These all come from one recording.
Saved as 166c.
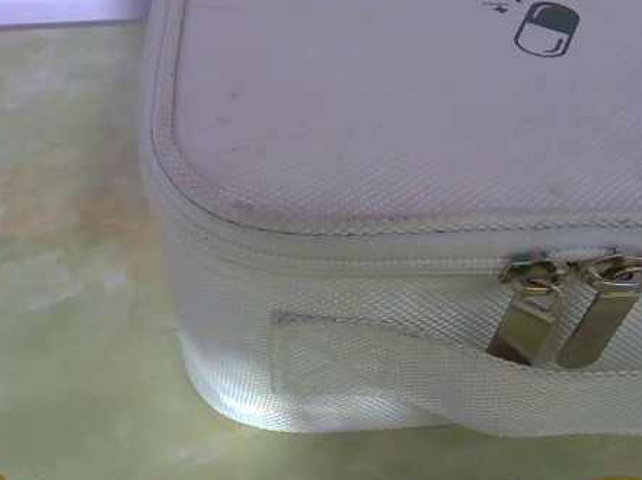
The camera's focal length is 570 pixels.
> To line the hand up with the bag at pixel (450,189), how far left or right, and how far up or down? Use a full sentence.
The sideways and vertical offset from the gripper's axis to the bag at pixel (450,189) is 3.3 cm to the right and 3.0 cm up.
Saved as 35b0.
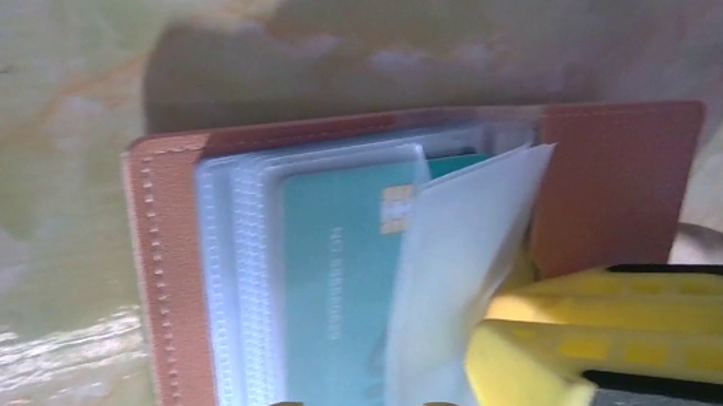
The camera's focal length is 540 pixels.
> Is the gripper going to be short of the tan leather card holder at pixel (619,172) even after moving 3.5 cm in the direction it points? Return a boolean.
true
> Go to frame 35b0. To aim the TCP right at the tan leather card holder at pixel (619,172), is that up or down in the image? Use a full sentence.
Seen from the hand camera, aiming at the tan leather card holder at pixel (619,172) calls for a shift up.
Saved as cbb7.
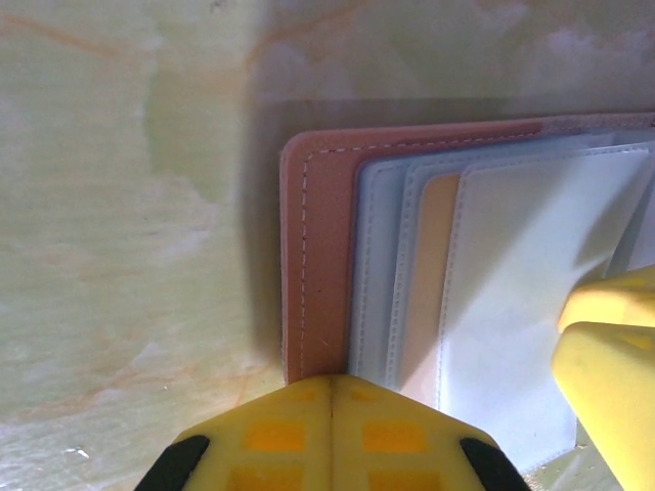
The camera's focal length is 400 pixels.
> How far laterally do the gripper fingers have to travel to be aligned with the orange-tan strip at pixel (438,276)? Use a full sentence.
The left/right displacement of the orange-tan strip at pixel (438,276) relative to the tool tip is 2.2 cm to the right.
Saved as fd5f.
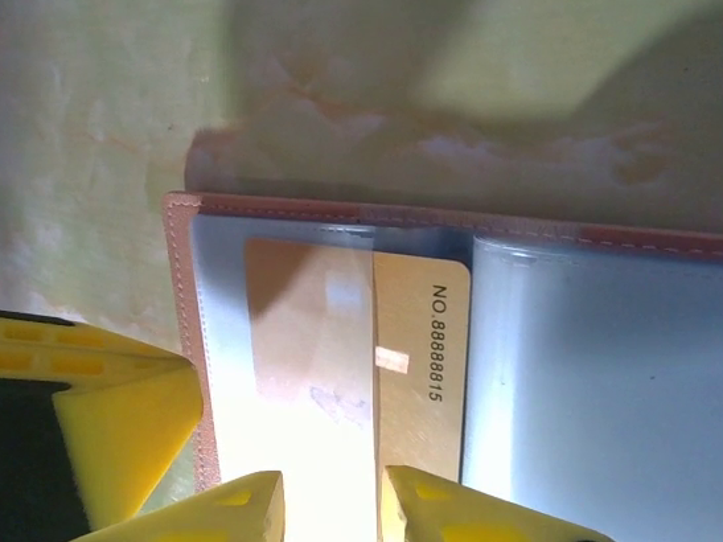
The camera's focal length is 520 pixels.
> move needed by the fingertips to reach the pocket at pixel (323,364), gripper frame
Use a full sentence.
Seen from the gripper's frame, the fingertips reach the pocket at pixel (323,364) by moving 0.2 cm to the left, 0.6 cm up and 3.4 cm forward.
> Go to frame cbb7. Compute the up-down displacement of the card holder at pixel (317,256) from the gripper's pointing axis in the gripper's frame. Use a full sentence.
Relative to where the jaws point in the wrist view, the card holder at pixel (317,256) is 3.4 cm up.
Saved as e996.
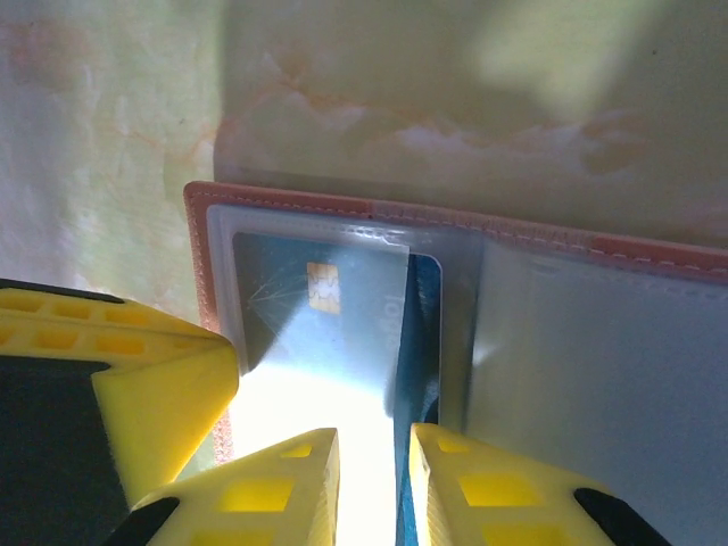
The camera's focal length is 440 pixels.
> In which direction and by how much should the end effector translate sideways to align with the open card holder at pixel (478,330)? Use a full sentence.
The lateral offset of the open card holder at pixel (478,330) from the gripper fingertips is 2.0 cm to the right.
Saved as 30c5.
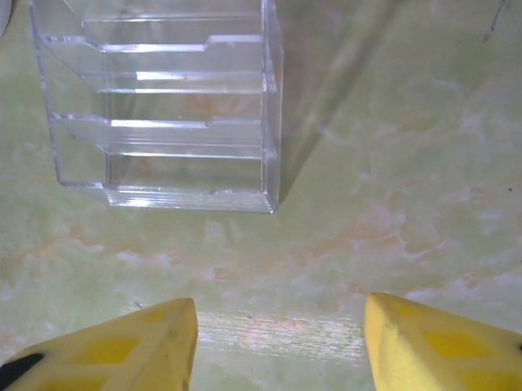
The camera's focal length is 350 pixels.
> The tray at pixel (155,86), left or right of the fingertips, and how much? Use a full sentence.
The arm's lateral step to align the jaws with the tray at pixel (155,86) is 7.2 cm to the left.
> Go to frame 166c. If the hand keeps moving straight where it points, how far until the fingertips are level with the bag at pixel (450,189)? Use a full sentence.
Along the gripper's pointing direction, the bag at pixel (450,189) lies ahead of the fingertips by 5.3 cm.
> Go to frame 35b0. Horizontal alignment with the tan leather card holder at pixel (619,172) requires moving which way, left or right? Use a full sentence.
Relative to my fingers, the tan leather card holder at pixel (619,172) is on my right.
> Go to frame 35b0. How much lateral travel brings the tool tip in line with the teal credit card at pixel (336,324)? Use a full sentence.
Lining my fingers up with the teal credit card at pixel (336,324) takes a sideways move of 0.6 cm to the left.
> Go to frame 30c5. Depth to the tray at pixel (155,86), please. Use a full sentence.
Along the camera's viewing axis, the tray at pixel (155,86) is 20.6 cm out.
